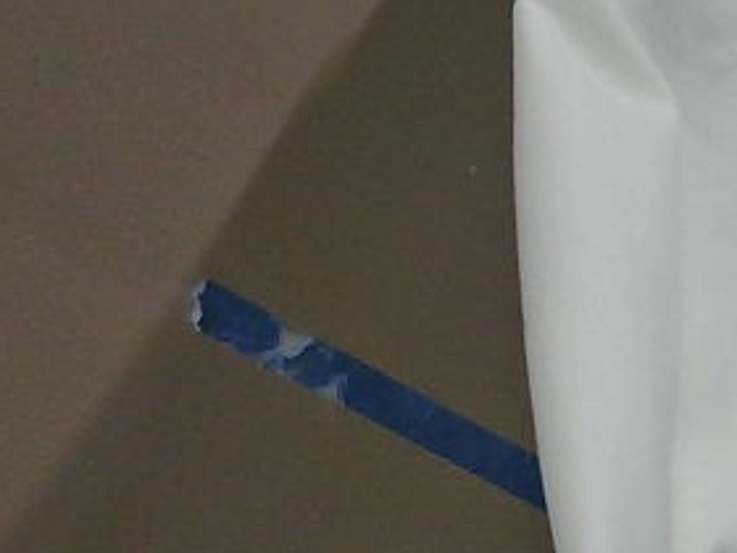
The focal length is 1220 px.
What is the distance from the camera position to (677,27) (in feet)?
0.875

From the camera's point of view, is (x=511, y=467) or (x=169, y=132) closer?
(x=169, y=132)

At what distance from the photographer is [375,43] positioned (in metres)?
0.250

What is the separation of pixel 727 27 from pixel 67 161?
145 mm

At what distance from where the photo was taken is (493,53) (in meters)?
0.254

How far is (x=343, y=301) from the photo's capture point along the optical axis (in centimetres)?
25.8

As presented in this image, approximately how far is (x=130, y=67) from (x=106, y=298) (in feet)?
0.150

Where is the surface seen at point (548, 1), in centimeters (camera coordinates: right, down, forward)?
(3.7, -5.6, 24.6)

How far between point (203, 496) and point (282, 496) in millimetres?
16

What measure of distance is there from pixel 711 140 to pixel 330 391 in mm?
102

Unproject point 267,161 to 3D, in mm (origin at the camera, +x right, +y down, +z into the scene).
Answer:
(-20, -23, 251)

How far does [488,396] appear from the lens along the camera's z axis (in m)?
0.266

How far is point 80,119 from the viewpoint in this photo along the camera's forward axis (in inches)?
9.62

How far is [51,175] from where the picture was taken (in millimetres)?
245

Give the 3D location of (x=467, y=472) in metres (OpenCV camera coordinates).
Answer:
(0.022, 0.043, 0.269)

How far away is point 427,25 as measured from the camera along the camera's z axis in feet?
0.824

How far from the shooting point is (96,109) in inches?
9.62

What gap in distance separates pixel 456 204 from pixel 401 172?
1.4 cm

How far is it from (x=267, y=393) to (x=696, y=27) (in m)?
0.124
